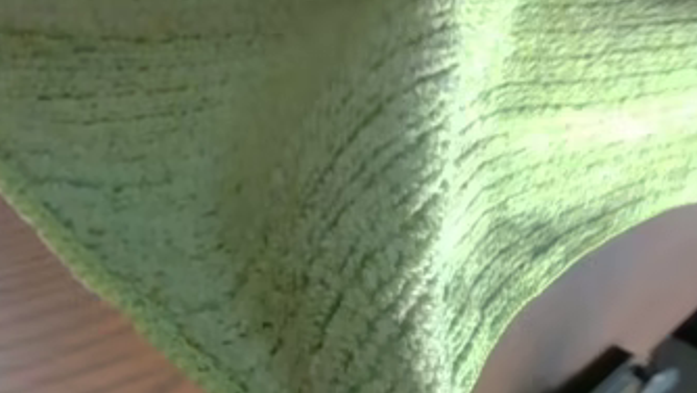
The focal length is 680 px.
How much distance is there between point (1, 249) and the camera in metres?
0.199

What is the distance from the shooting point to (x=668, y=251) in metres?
0.684

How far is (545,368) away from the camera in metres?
0.539

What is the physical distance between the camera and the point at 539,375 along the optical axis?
53.7cm

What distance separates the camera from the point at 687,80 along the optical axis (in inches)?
9.28

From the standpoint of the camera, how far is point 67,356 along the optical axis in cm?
22.5

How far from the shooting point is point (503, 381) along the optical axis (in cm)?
48.5

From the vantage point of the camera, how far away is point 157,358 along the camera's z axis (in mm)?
252
